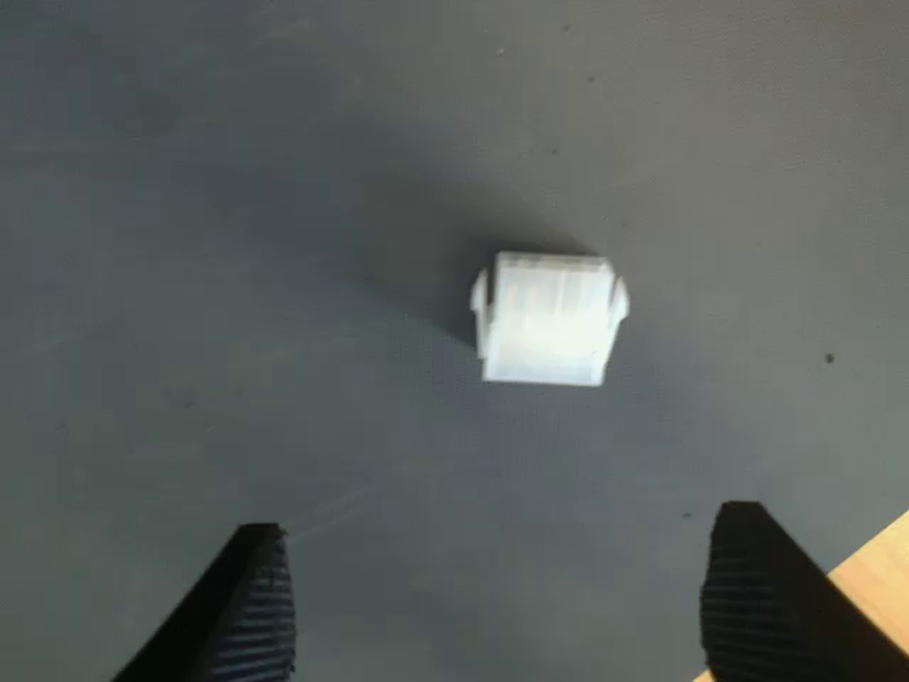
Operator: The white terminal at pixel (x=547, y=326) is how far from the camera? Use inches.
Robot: Around 6.7in
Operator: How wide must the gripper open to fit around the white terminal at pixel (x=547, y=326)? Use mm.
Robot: Around 28mm
